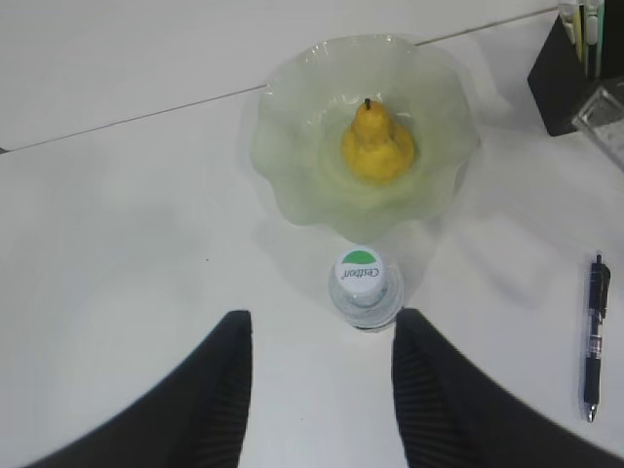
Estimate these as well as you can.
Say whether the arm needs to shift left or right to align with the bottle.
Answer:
right
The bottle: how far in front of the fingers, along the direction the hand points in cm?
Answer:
16.8 centimetres
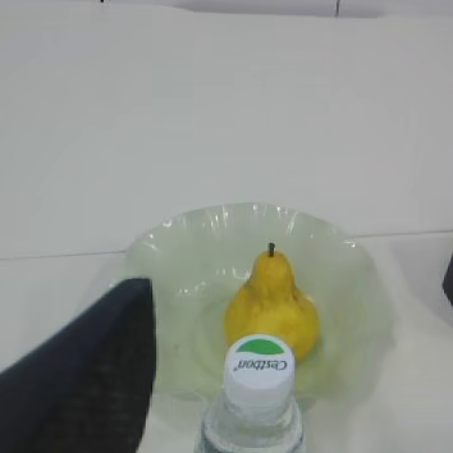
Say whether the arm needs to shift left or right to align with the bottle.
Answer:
left
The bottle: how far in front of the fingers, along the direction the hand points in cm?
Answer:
12.4 centimetres
